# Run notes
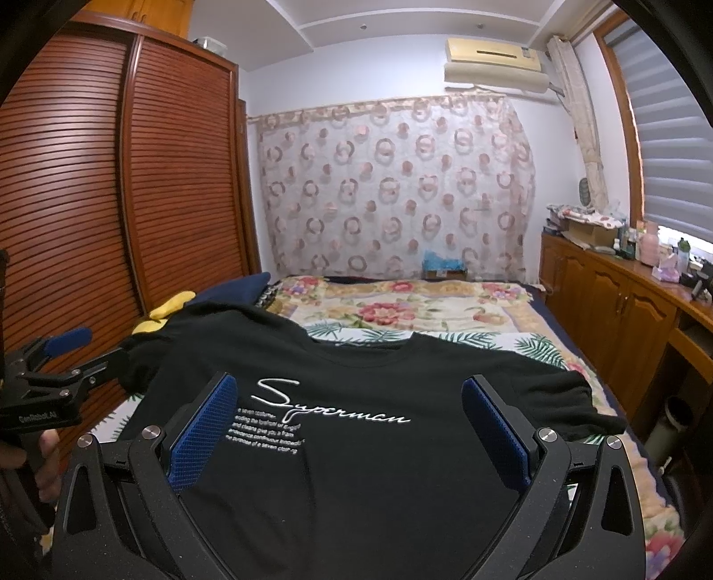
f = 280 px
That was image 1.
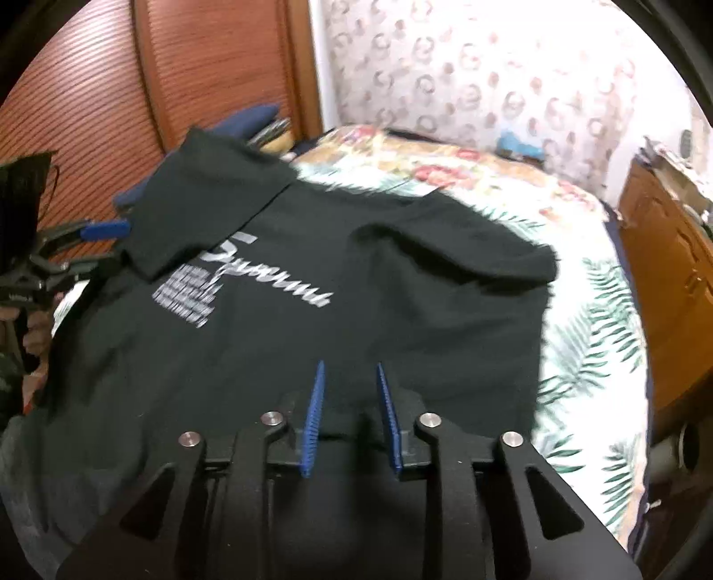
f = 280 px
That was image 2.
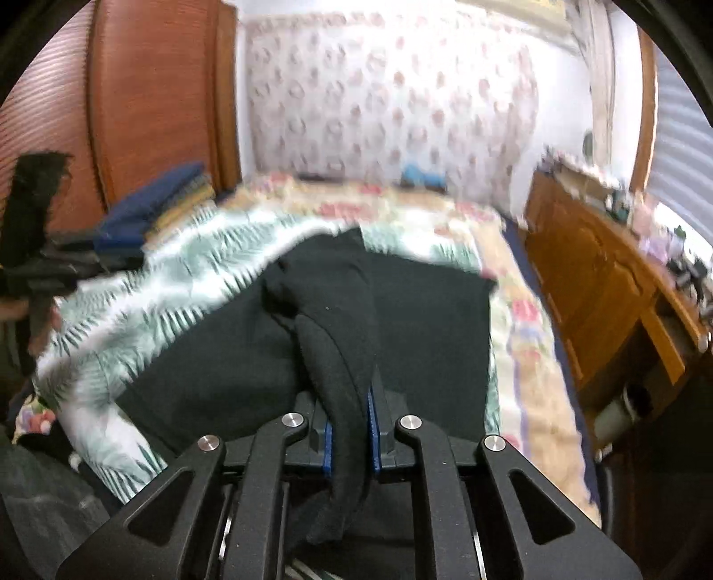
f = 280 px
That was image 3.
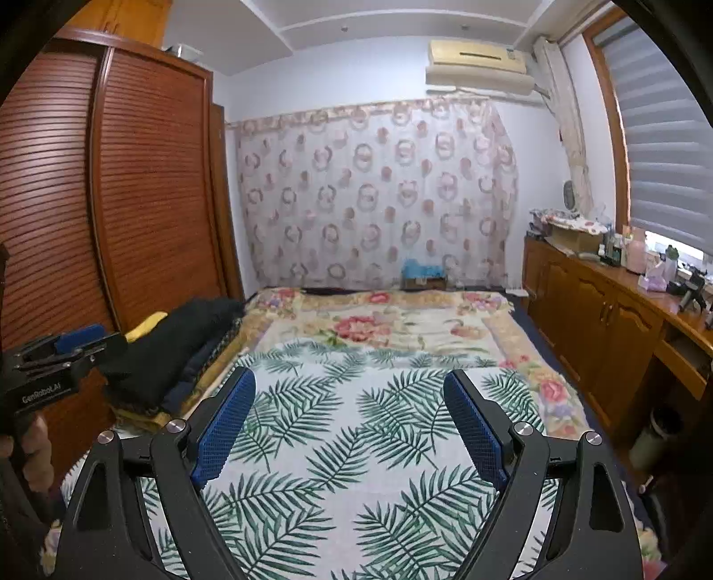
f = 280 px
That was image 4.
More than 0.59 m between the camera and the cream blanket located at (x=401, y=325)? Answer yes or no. Yes.
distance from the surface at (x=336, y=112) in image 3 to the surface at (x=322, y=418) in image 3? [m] Estimated: 2.225 m.
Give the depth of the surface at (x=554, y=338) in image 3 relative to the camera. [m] That's 0.619 m.
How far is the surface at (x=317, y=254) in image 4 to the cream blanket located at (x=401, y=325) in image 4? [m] Best guess: 1.233 m.
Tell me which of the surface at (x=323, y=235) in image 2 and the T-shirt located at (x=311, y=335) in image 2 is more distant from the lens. the surface at (x=323, y=235) in image 2
